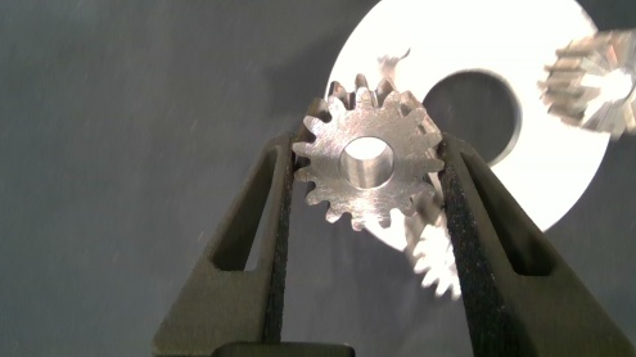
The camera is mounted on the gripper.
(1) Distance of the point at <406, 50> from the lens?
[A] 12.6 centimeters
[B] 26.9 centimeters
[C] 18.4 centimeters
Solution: C
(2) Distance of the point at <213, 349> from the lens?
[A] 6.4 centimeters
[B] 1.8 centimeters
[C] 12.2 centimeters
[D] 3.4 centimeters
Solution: A
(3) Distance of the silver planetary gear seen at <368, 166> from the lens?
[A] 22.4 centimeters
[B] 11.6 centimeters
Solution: B
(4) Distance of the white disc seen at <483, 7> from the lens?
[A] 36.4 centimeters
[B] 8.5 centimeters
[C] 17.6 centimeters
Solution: C
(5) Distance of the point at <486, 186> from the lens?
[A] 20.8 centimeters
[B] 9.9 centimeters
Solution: B
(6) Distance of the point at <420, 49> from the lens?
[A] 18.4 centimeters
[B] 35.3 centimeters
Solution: A
